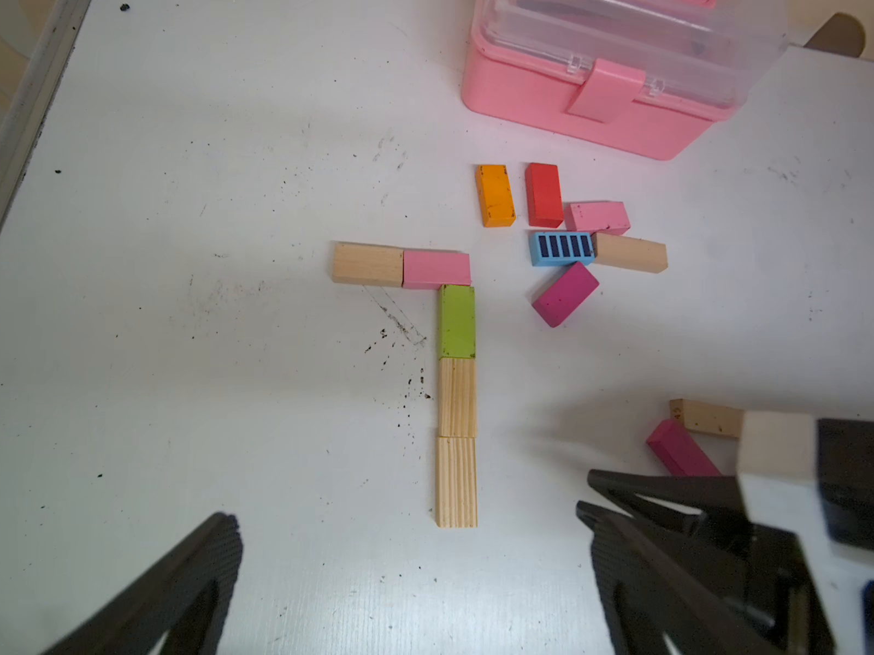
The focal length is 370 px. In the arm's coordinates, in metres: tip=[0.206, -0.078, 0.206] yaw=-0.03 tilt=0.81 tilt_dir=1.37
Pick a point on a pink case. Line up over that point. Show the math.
Pink case: pixel (520, 107)
Going straight down, the gripper lands at: (373, 483)
Offset right in the picture ≈ 0.133 m
Offset up in the picture ≈ 0.332 m
Picture right, in the arm's axes = (cos(yaw), sin(yaw)) = (cos(-0.03), sin(-0.03)) = (1.000, -0.030)
Picture up, in the arm's axes = (-sin(yaw), cos(yaw)) = (0.030, 1.000)
Move = offset right * picture right + offset up * picture up = 0.133 * (1.000, -0.030) + 0.332 * (0.030, 1.000) = (0.143, 0.328) m
New position = tip + move = (0.206, -0.078) + (0.143, 0.328) = (0.349, 0.250) m
Length of the move = sqrt(0.143^2 + 0.328^2) = 0.358 m
Lined up already (within 0.02 m)? 0.358 >= 0.02, so no
